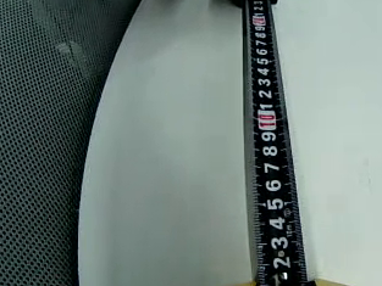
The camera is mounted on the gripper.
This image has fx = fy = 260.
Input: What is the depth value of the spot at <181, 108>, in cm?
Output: 18
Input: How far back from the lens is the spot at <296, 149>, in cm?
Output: 14
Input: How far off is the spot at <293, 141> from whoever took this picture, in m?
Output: 0.14
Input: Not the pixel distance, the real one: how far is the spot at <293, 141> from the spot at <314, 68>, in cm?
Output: 6
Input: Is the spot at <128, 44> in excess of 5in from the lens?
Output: yes
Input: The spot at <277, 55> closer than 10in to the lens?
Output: yes
